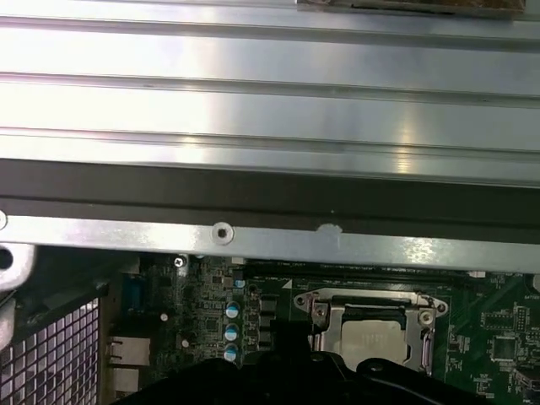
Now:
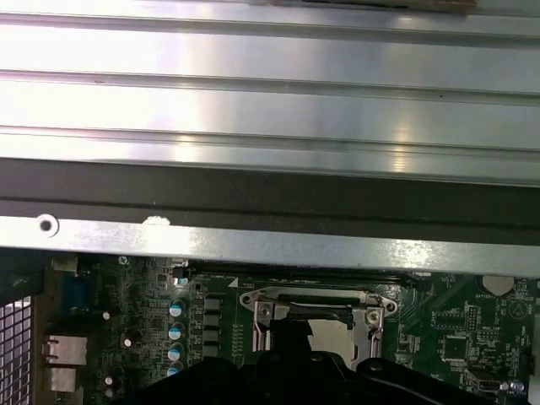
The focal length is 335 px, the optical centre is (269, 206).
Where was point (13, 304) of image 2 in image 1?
[85, 306]
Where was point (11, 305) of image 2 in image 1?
[84, 306]
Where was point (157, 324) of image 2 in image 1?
[211, 325]
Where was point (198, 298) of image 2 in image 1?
[253, 299]
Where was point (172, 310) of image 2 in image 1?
[229, 311]
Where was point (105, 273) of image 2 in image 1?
[160, 275]
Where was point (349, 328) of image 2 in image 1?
[403, 329]
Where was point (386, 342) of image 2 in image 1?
[437, 343]
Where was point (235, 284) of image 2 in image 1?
[289, 286]
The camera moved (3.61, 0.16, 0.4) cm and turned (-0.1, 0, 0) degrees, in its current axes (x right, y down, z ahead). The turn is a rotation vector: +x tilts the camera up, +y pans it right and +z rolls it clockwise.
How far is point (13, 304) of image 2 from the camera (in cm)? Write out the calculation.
In image 1: (85, 306)
Lens distortion: small
Corrected for the turn = (85, 306) rotated by (0.1, 0, 0) degrees = (85, 305)
Parallax in x = 85 − 13 = 72 px
Pixels from centre = 85 − 269 = -184 px
Depth = (focal length × move right − pixels from centre × move ahead) / parallax = (335 × 3.61 − (-184) × 0.4) / 72 = (1209.35 − (-73.6)) / 72 = 1282.95 / 72 = 17.8 cm
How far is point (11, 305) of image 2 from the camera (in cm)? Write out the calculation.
In image 1: (84, 306)
Lens distortion: small
Corrected for the turn = (84, 306) rotated by (0.1, 0, 0) degrees = (84, 305)
Parallax in x = 84 − 11 = 73 px
Pixels from centre = 84 − 269 = -185 px
Depth = (focal length × move right − pixels from centre × move ahead) / parallax = (335 × 3.61 − (-185) × 0.4) / 73 = (1209.35 − (-74)) / 73 = 1283.35 / 73 = 17.6 cm
